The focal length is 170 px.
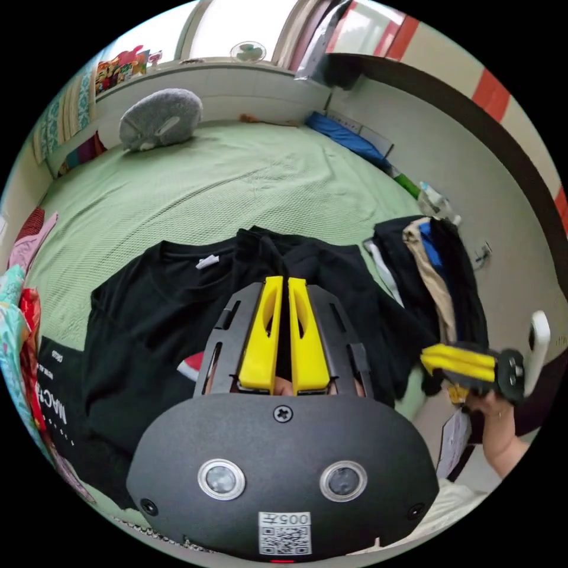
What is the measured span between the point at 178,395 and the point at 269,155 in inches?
30.22

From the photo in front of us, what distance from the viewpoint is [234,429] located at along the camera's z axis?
0.041 m

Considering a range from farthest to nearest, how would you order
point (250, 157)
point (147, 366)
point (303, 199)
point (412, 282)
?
point (250, 157), point (303, 199), point (412, 282), point (147, 366)

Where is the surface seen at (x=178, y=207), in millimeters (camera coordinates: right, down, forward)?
(-255, -190, 320)

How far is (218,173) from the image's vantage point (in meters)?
0.419

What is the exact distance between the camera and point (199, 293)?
0.775 ft

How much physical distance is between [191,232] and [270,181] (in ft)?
0.964

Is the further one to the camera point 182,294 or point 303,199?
point 303,199

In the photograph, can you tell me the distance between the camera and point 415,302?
29.0 cm

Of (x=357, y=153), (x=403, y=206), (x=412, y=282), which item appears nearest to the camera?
(x=412, y=282)

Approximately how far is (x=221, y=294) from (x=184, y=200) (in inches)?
11.25

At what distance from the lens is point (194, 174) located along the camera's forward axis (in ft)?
1.298

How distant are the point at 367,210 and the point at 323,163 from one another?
12.50 inches

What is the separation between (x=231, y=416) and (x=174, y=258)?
288 mm

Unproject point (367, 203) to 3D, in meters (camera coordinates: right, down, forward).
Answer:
(0.286, -0.292, 0.498)

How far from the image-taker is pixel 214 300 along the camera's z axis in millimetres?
244

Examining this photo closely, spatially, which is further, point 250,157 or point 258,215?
point 250,157

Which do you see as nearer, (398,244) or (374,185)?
(398,244)

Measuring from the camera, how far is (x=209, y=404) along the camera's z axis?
47mm

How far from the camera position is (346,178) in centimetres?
55.9

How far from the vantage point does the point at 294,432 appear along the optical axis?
4.2cm

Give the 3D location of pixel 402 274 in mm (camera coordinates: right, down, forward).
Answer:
(250, -28, 304)

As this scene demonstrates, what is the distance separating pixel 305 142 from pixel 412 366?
106.0 cm
